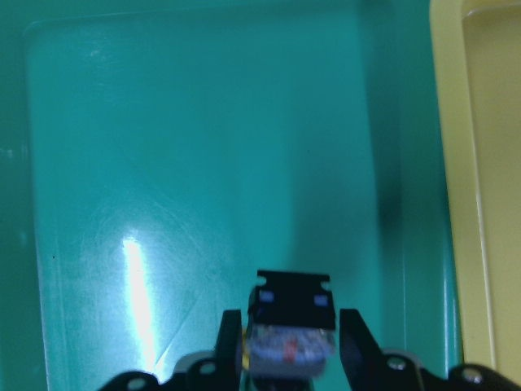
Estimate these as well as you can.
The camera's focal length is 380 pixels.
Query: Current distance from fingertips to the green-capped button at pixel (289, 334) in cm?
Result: About 3 cm.
